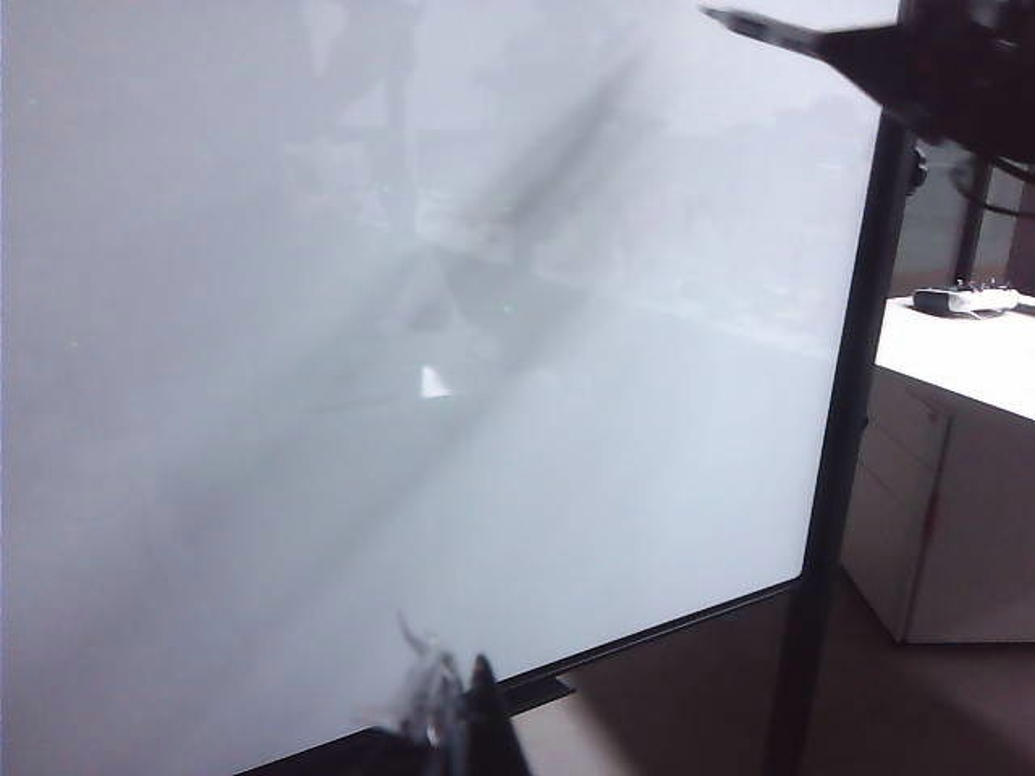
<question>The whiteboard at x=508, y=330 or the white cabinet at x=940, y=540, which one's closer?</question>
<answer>The whiteboard</answer>
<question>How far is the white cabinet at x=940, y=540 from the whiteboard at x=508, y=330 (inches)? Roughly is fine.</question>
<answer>Around 56 inches</answer>
